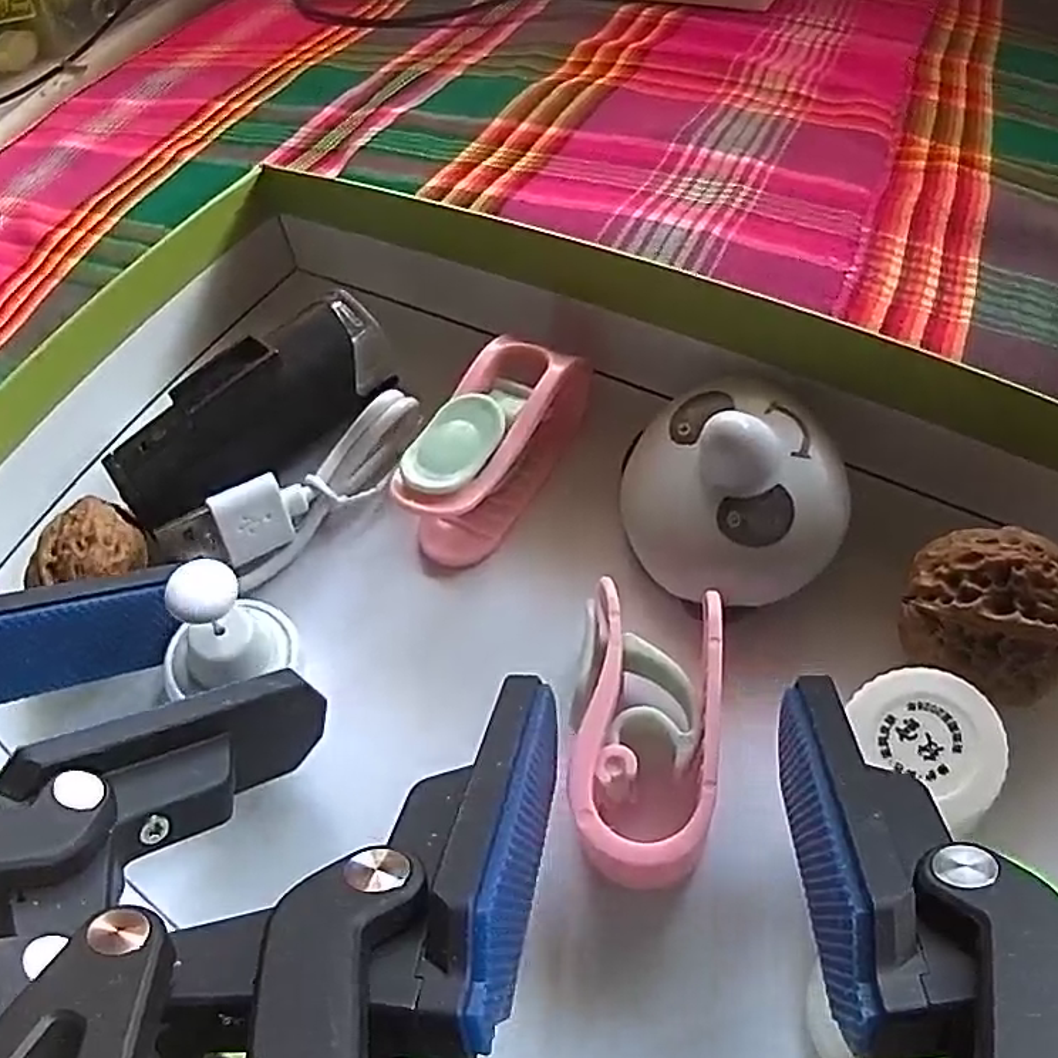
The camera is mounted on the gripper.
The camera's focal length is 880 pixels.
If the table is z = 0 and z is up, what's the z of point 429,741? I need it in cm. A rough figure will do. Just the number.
0

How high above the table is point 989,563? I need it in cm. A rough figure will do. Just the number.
3

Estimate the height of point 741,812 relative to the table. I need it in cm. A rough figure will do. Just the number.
0

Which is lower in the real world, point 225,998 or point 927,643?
point 927,643

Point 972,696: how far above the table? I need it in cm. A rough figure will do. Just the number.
2

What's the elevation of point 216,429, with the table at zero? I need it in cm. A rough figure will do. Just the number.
2

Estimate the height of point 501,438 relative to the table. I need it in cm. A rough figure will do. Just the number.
2

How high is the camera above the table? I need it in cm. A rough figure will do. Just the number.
14

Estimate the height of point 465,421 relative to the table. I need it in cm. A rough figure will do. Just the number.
2

